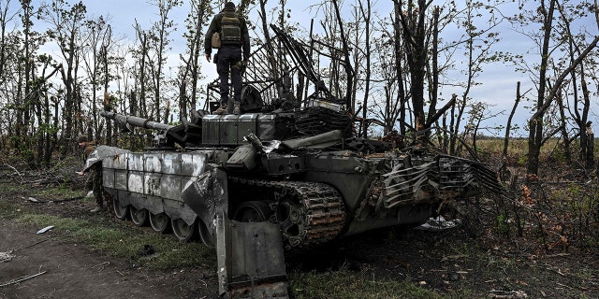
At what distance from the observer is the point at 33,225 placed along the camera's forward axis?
1030 cm

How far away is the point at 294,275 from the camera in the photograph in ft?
20.6

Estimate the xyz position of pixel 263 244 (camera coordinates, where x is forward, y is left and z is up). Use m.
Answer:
(6.01, 0.44, -1.16)

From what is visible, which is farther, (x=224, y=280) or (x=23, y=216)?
(x=23, y=216)

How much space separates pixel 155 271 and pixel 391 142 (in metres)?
4.50

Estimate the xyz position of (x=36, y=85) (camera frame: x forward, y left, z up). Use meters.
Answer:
(20.44, 10.93, 2.67)

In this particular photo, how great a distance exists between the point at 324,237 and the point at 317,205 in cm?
48

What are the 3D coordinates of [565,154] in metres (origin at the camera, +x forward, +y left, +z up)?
(18.16, -9.85, -0.19)

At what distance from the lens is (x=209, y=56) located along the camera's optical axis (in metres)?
10.2

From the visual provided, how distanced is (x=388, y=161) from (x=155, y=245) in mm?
4442

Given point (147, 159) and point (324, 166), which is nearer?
point (324, 166)

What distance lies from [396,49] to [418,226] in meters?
5.13

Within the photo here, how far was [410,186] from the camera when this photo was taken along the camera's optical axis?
6141 millimetres

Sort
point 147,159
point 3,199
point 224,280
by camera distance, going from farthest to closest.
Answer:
point 3,199, point 147,159, point 224,280

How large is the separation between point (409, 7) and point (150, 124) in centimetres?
688

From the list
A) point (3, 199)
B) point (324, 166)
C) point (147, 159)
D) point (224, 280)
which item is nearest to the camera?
point (224, 280)

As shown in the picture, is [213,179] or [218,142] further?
[218,142]

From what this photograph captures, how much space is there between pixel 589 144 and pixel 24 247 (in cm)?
1863

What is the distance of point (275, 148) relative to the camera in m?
6.70

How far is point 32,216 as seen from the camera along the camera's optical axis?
11062mm

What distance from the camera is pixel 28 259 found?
7.79m

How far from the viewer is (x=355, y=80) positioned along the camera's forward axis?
16.0 meters

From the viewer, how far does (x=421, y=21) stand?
10.9m
